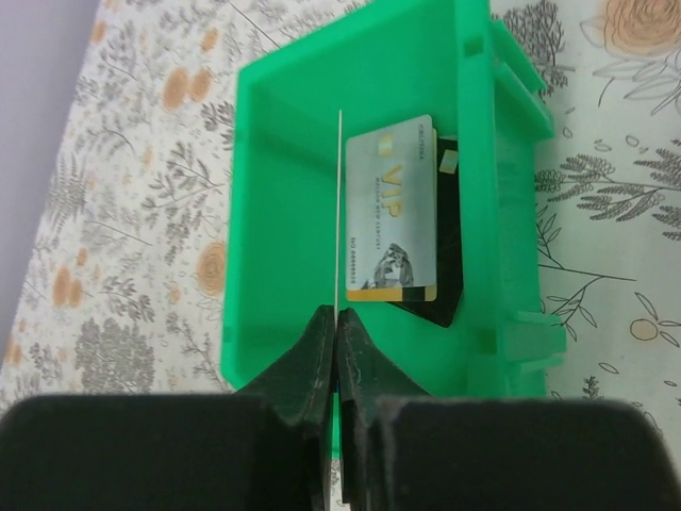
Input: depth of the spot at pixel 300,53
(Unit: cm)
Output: 19.3 cm
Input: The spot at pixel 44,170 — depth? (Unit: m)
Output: 0.601 m
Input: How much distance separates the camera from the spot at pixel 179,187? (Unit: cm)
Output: 38.2 cm
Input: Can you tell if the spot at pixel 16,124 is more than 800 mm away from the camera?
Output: no
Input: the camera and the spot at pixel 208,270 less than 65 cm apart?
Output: yes
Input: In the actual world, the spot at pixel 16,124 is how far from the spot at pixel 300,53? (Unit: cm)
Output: 54.2 cm
